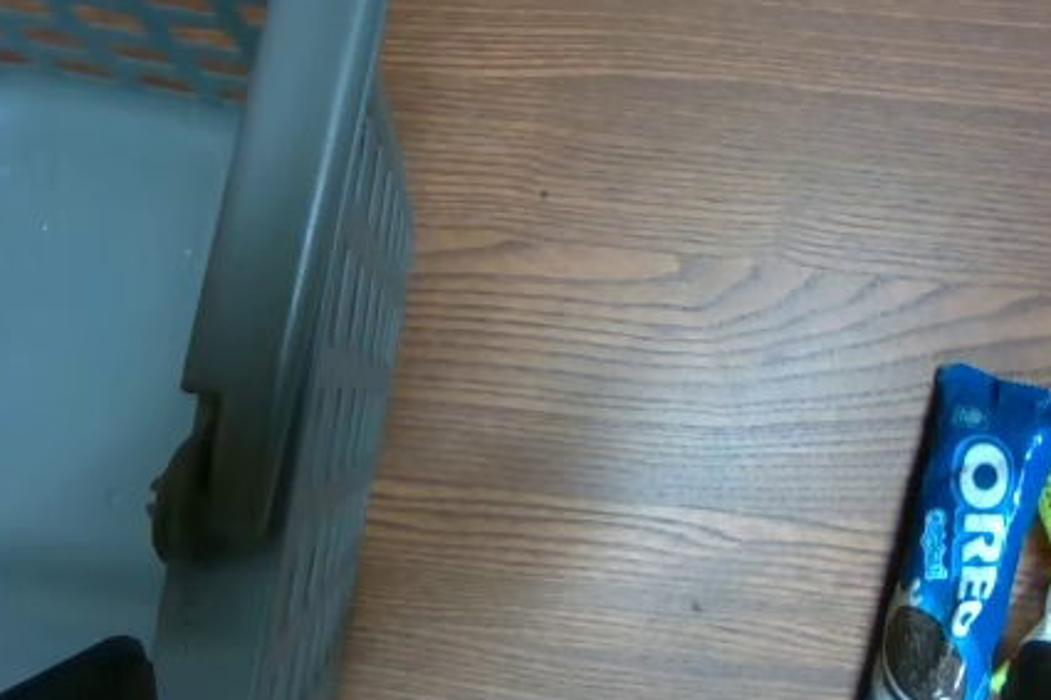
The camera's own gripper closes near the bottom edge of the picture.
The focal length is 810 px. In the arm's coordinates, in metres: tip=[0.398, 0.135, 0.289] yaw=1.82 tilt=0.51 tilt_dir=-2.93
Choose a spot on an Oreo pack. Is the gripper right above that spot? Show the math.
Oreo pack: pixel (1005, 421)
Going straight down, the gripper lands at: (552, 501)
Gap right in the picture ≈ 0.205 m
Gap up in the picture ≈ 0.041 m
Picture right, in the arm's axes = (cos(yaw), sin(yaw)) = (cos(1.82), sin(1.82)) = (-0.247, 0.969)
Picture up, in the arm's axes = (-sin(yaw), cos(yaw)) = (-0.969, -0.247)
Move = gap right * picture right + gap up * picture up = 0.205 * (-0.247, 0.969) + 0.041 * (-0.969, -0.247) = (-0.090, 0.189) m
New position = tip + move = (0.398, 0.135) + (-0.090, 0.189) = (0.308, 0.324) m
Distance to move = sqrt((-0.090)^2 + 0.189^2) = 0.209 m
Lined up (within 0.02 m)? 0.209 >= 0.02, so no
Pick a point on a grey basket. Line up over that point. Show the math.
Grey basket: pixel (95, 213)
Going straight down, the gripper lands at: (552, 501)
Gap right in the picture ≈ -0.221 m
Gap up in the picture ≈ 0.136 m
Picture right, in the arm's axes = (cos(yaw), sin(yaw)) = (cos(1.82), sin(1.82)) = (-0.247, 0.969)
Picture up, in the arm's axes = (-sin(yaw), cos(yaw)) = (-0.969, -0.247)
Move = gap right * picture right + gap up * picture up = -0.221 * (-0.247, 0.969) + 0.136 * (-0.969, -0.247) = (-0.077, -0.248) m
New position = tip + move = (0.398, 0.135) + (-0.077, -0.248) = (0.321, -0.113) m
Distance to move = sqrt((-0.077)^2 + (-0.248)^2) = 0.260 m
Lined up to begin with (within 0.02 m)? 0.260 >= 0.02, so no
